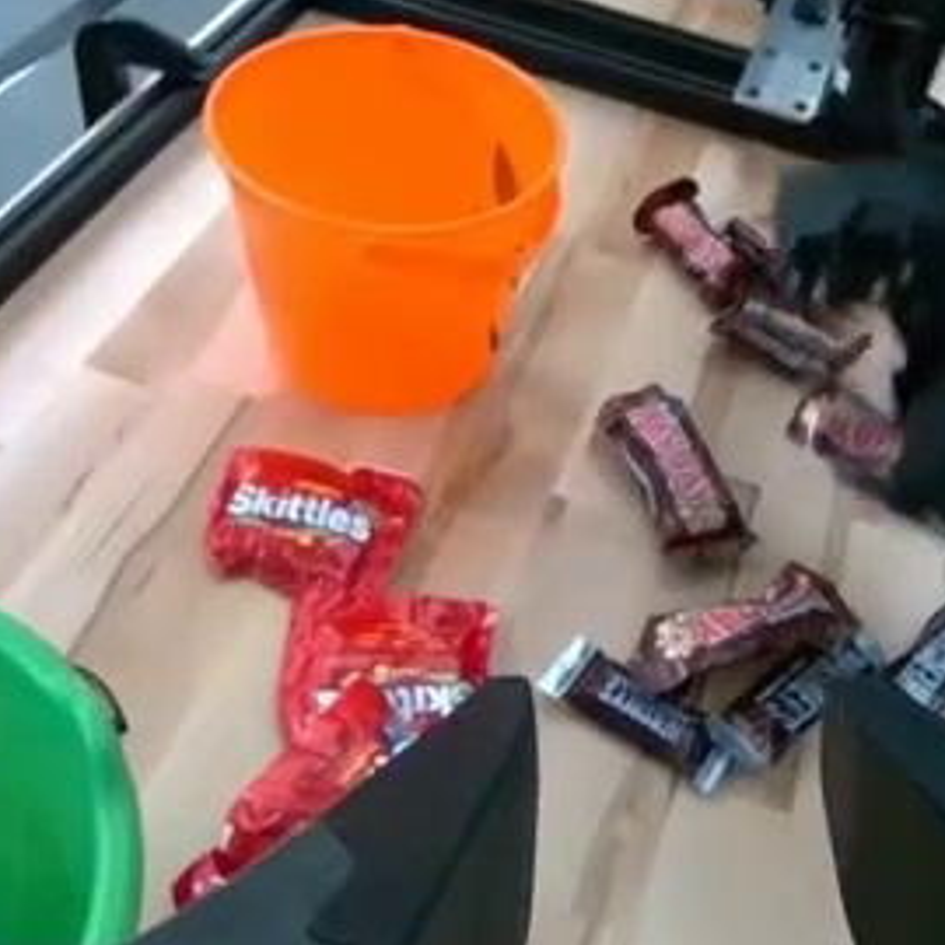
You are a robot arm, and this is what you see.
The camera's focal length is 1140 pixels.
Which one is closer up, the red sweet packet at (309, 526) or the orange bucket?
red sweet packet

Looking at the picture, what's the actual width of the orange bucket? Measure in millimetres.
124

Does the red sweet packet at (309, 526) surpass 40 mm in width? Answer yes or no.
yes

